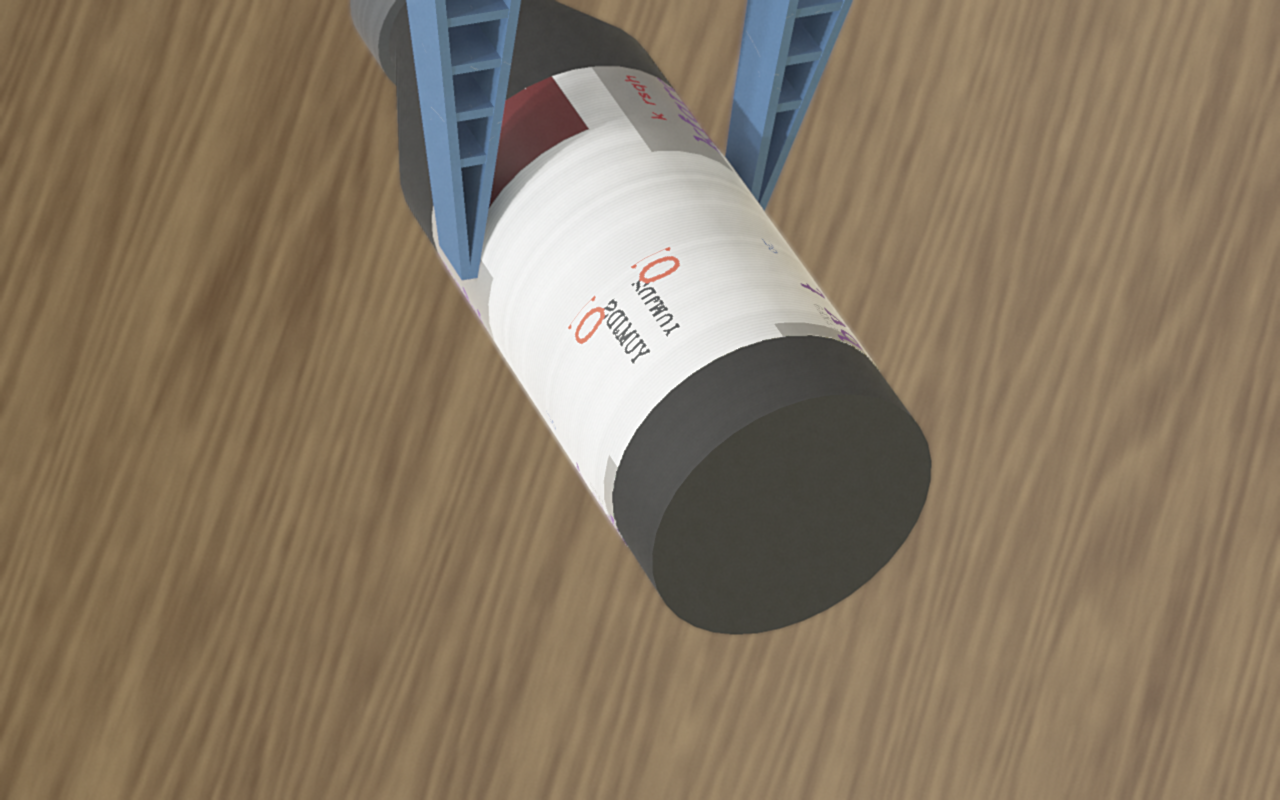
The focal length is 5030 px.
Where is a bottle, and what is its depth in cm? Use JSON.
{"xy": [671, 332], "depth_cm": 78.5}
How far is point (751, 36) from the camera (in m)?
0.83
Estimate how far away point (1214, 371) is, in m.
1.92
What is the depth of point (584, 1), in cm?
195.5
